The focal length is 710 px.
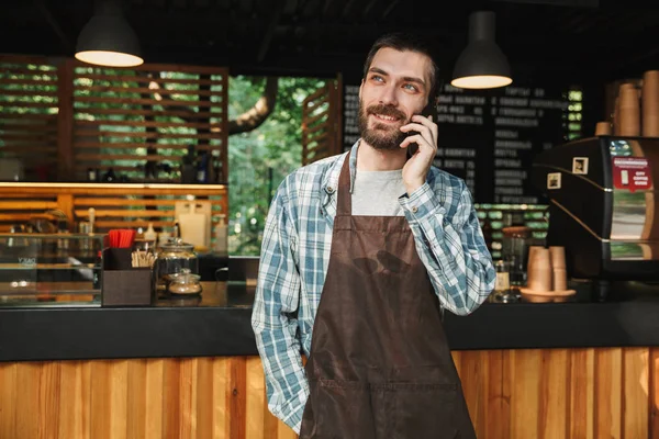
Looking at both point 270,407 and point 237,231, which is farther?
point 237,231

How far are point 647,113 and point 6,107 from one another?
17.4ft

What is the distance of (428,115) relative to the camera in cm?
169

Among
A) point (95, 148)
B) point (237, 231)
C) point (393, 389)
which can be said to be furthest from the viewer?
point (237, 231)

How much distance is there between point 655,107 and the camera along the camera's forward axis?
10.4 ft

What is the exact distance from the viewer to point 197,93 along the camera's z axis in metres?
6.53

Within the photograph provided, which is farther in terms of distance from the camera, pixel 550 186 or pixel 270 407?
pixel 550 186

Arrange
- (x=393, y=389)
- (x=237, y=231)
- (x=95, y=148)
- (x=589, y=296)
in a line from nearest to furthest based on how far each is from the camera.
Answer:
(x=393, y=389), (x=589, y=296), (x=95, y=148), (x=237, y=231)

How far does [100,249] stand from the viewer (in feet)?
8.66

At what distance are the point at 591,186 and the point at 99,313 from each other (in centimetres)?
207

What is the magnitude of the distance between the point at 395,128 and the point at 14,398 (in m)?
1.74

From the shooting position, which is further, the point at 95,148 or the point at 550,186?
the point at 95,148

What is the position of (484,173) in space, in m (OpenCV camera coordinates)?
(1.46, -0.43, 6.67)

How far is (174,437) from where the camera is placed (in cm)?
260

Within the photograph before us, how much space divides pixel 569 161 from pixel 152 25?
13.1 ft

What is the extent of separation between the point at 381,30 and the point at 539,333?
12.6 feet

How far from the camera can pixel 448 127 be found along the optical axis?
21.8 ft

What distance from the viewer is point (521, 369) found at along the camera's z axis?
2822 mm

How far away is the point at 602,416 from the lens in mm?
2893

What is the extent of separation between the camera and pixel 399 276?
66.6 inches

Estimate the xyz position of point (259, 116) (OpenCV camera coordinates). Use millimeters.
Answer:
(-757, -1115, 7727)

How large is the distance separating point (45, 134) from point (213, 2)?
2.07 metres

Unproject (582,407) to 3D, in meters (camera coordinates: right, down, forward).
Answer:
(1.02, 0.76, 2.87)
